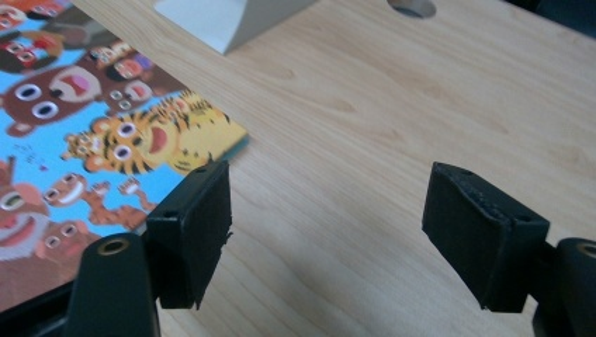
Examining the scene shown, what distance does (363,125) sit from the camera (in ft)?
0.660

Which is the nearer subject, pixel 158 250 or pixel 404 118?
pixel 158 250

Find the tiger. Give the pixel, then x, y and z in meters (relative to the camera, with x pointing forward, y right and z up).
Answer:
(141,141), at (0.162, -0.083, 0.015)

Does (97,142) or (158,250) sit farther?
(97,142)

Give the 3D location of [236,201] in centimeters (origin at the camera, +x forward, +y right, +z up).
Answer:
(16.2, -3.2, -1.7)

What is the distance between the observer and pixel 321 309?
13.9cm

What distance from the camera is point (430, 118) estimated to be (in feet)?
0.695

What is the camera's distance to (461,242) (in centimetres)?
7.8

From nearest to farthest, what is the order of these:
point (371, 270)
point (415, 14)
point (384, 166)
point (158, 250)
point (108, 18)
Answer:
point (158, 250) < point (371, 270) < point (384, 166) < point (108, 18) < point (415, 14)

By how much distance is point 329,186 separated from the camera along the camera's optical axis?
17.4cm

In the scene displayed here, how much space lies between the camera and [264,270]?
14.5 cm

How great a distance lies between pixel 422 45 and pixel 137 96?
224 millimetres

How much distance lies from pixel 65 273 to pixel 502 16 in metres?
0.398

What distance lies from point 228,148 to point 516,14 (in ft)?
1.069

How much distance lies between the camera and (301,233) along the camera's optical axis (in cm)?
15.7

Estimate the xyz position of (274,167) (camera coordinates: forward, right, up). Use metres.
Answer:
(0.176, -0.013, 0.001)

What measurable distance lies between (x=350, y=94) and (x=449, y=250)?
0.151 metres

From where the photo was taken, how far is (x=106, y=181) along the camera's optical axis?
0.484 ft
